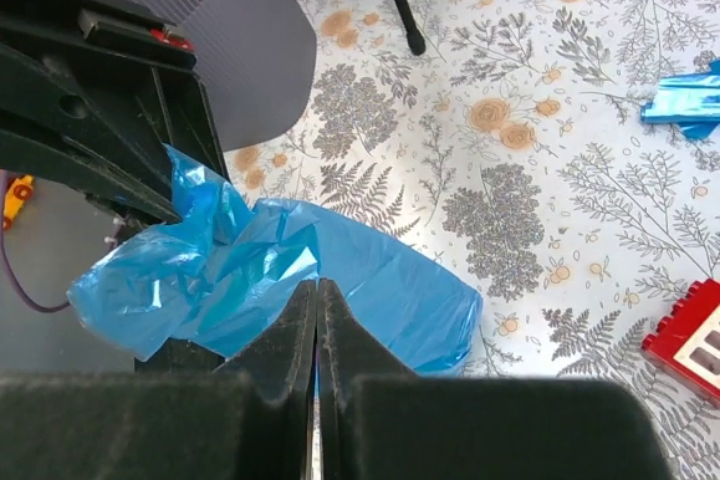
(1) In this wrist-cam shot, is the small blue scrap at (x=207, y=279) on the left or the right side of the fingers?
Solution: left
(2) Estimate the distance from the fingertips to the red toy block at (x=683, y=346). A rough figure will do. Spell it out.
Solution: twenty-nine centimetres
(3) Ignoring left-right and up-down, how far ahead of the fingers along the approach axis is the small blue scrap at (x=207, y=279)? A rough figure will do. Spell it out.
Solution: two centimetres
